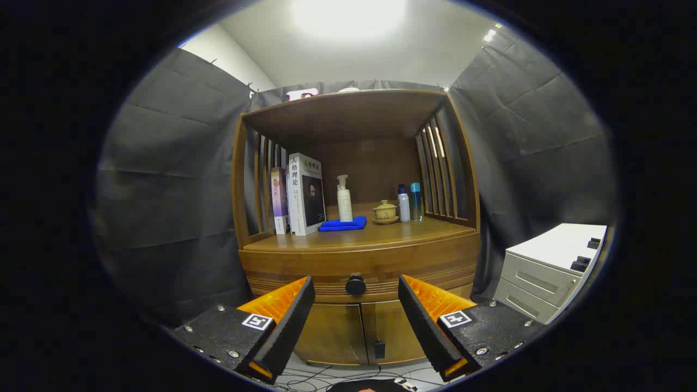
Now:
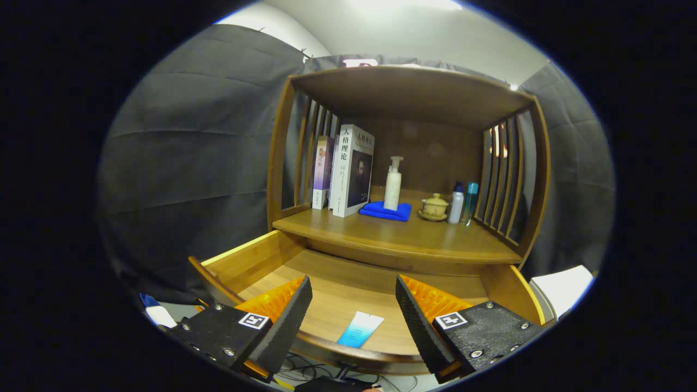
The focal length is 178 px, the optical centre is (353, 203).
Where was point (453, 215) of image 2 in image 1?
[403, 214]
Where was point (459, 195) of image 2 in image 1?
[404, 195]
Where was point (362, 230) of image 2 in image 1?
[325, 241]
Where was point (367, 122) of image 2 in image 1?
[311, 149]
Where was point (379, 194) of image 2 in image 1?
[334, 213]
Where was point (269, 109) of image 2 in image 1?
[221, 149]
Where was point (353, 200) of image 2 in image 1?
[311, 220]
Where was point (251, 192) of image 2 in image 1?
[217, 232]
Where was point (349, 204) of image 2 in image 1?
[308, 224]
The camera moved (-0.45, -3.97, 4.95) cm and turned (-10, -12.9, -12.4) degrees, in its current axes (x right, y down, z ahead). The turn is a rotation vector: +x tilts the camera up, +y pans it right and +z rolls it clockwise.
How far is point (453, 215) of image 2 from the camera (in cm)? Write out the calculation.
Same point in image 1: (403, 214)
Lens distortion: too large to triangulate
Depth ≈ 43.2 cm
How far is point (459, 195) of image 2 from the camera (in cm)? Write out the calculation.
Same point in image 1: (404, 195)
Lens distortion: too large to triangulate
Depth ≈ 41.9 cm
